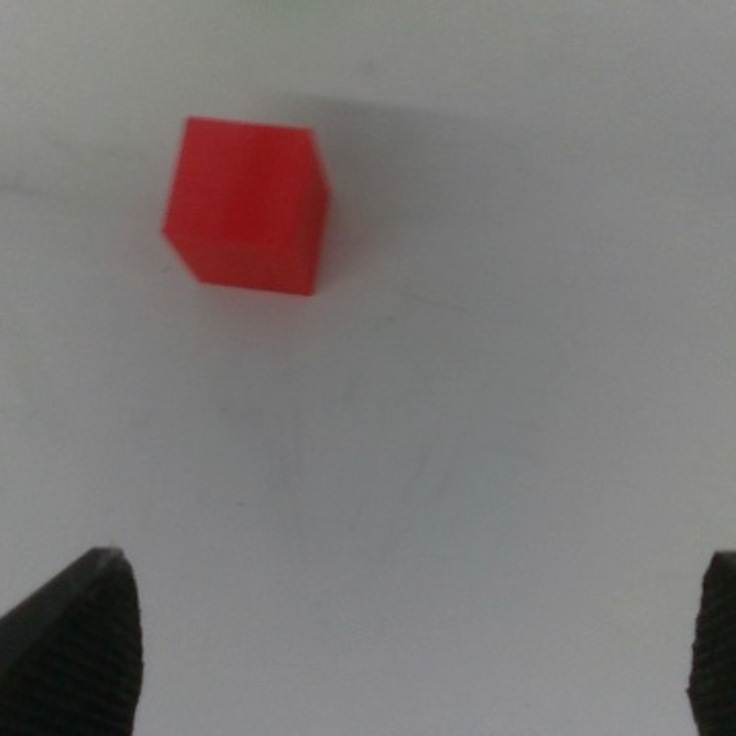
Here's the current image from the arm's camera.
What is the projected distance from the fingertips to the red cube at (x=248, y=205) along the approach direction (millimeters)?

The forward offset of the red cube at (x=248, y=205) from the gripper's fingertips along the gripper's axis is 240 millimeters.

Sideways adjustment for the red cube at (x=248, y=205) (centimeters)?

The lateral move that lines the hand up with the red cube at (x=248, y=205) is 5.1 centimeters to the left.

